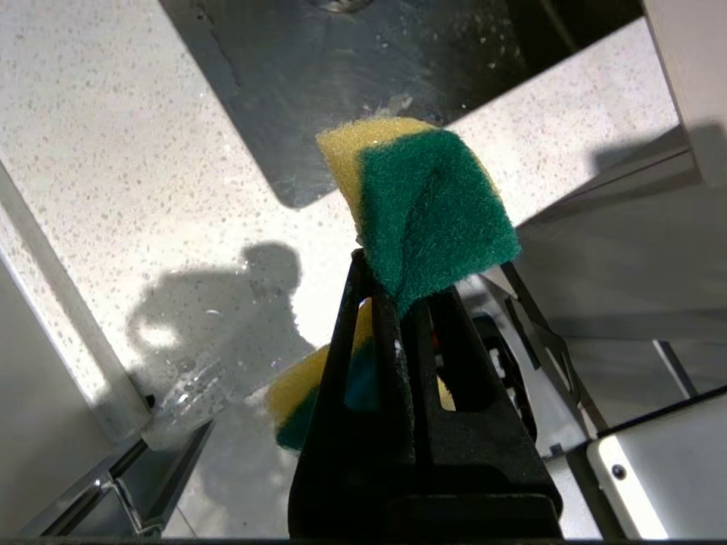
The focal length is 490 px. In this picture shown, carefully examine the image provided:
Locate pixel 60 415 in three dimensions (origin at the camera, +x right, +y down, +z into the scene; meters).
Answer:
(-0.165, 0.078, 0.259)

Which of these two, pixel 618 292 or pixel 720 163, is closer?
pixel 720 163

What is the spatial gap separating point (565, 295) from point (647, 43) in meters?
0.67

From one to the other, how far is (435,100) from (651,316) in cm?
55.3

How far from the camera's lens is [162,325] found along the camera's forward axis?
0.35 meters

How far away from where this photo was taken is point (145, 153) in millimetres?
357

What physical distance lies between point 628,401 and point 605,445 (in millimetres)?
687

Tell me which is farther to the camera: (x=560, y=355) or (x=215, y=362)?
(x=560, y=355)

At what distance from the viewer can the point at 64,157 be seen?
0.35 m

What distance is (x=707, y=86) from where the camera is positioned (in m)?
0.49

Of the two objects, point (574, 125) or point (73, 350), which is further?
point (574, 125)

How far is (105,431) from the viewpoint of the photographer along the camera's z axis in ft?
0.96

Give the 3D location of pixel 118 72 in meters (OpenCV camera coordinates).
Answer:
(-0.182, -0.148, 0.358)

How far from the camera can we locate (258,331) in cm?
35.6

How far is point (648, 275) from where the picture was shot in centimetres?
82.5

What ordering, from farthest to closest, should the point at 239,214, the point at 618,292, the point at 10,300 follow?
the point at 618,292
the point at 239,214
the point at 10,300

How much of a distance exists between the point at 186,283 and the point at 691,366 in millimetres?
848

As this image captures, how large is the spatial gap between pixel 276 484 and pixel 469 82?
910 mm

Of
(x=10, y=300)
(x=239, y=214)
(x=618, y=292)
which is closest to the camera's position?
(x=10, y=300)

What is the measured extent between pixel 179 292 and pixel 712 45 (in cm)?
55.3

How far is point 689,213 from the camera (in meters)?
0.69

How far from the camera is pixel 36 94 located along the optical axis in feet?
1.14

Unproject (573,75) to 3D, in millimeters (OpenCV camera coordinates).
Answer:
(194, -182, 459)
